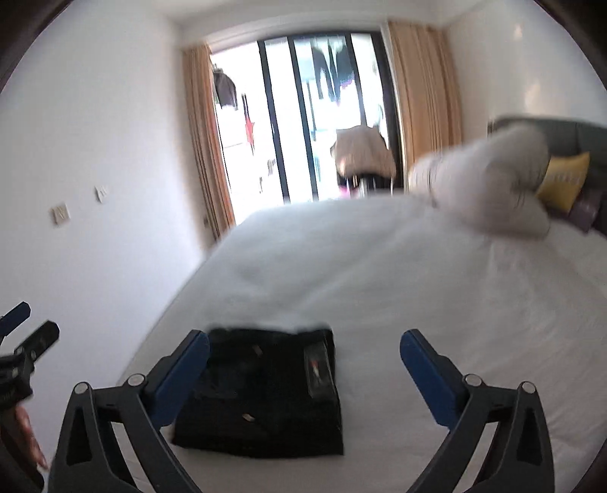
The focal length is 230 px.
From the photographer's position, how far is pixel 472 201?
791mm

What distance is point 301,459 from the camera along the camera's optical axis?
0.782 ft

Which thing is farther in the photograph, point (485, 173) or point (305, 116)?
point (305, 116)

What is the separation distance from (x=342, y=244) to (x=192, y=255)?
68.12 inches

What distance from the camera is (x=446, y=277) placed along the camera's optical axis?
1.875ft

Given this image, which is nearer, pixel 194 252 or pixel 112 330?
pixel 112 330

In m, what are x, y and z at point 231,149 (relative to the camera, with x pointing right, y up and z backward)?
(-0.904, 1.381, -2.525)

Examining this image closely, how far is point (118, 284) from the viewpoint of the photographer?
42.73 inches

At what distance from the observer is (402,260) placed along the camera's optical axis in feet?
2.25

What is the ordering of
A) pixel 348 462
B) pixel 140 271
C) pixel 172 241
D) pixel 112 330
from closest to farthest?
pixel 348 462 → pixel 112 330 → pixel 140 271 → pixel 172 241

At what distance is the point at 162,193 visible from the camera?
5.098 ft

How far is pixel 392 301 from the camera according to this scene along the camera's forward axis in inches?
20.60

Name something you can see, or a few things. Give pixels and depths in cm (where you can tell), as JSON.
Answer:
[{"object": "dark-framed glass balcony door", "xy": [304, 121]}, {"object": "sheet", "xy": [417, 273], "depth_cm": 61.0}]

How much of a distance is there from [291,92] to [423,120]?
1.54m

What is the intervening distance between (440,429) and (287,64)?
10.478ft

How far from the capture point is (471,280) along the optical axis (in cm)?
54.1

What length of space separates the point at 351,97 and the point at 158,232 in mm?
2492

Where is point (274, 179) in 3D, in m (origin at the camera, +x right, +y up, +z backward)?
(-0.377, 1.010, -2.705)
